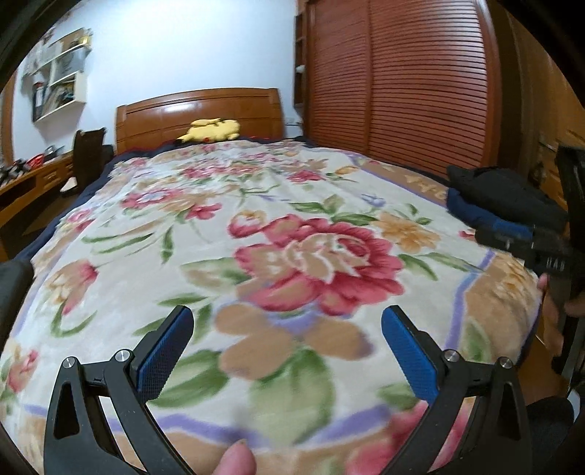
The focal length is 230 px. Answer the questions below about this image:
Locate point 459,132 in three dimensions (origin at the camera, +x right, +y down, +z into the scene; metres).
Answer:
(0.699, -0.475, 0.638)

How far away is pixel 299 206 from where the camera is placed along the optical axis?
57.5 cm

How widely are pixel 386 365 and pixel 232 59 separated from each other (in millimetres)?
2427

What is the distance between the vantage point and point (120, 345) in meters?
0.195

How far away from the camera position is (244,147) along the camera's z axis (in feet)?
5.045

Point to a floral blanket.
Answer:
[256, 227]

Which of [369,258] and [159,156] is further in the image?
[159,156]

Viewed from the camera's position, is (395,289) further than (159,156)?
No

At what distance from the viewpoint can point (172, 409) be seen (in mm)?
149

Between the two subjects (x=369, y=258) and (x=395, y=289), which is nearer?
(x=395, y=289)

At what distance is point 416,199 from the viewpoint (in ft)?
2.143

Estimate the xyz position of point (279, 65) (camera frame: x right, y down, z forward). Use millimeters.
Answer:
(-87, -1842, 1736)

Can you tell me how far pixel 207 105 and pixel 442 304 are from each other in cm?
217.4

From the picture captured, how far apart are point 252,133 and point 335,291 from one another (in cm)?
201.0

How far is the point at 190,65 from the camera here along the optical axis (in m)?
1.425

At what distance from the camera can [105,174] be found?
1109 millimetres

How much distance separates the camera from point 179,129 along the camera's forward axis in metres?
1.640

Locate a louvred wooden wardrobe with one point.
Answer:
[402,84]

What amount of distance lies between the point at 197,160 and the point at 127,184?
1.546 ft
